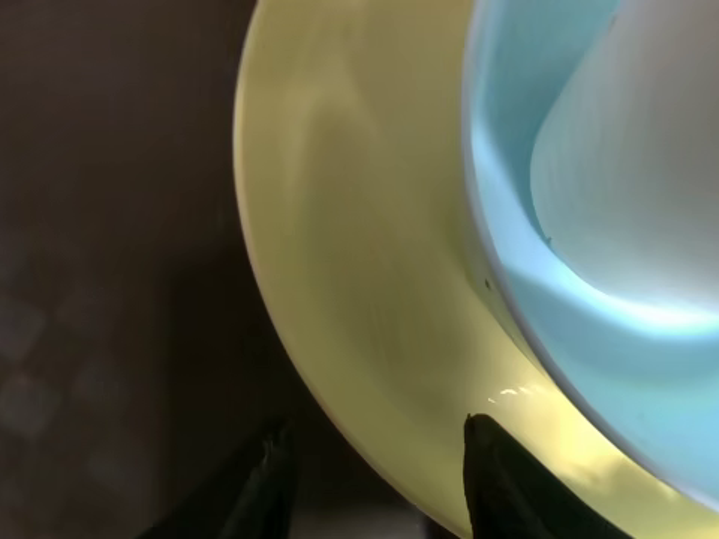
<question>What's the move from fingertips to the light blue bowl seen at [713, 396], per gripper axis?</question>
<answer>right 7.5 cm, then up 0.2 cm, then forward 1.1 cm</answer>
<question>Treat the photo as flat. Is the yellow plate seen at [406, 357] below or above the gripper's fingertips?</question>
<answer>above</answer>
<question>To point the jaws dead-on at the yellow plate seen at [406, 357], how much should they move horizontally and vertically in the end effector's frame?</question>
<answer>right 0.9 cm, then up 0.7 cm</answer>
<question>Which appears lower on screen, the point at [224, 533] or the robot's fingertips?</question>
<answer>the point at [224, 533]</answer>
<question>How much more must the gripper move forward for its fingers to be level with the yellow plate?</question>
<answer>~1.8 cm</answer>
